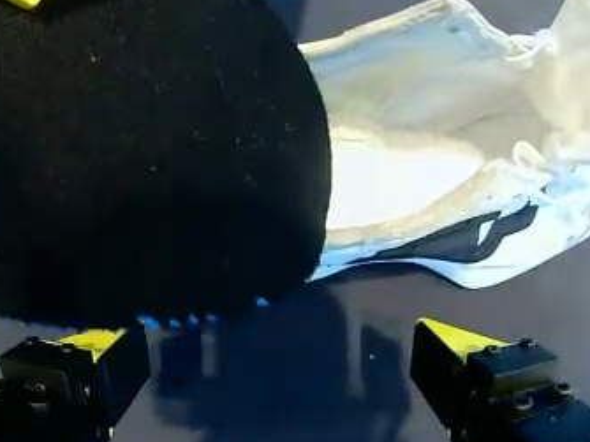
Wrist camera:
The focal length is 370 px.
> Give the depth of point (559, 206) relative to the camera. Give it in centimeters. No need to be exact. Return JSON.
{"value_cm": 15}
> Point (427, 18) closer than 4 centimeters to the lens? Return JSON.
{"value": false}
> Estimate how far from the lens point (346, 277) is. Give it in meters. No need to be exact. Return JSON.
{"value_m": 0.19}
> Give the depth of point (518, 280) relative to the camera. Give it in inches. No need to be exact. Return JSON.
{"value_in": 8}
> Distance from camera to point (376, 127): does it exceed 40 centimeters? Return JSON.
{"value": false}
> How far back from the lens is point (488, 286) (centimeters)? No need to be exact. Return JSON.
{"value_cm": 19}
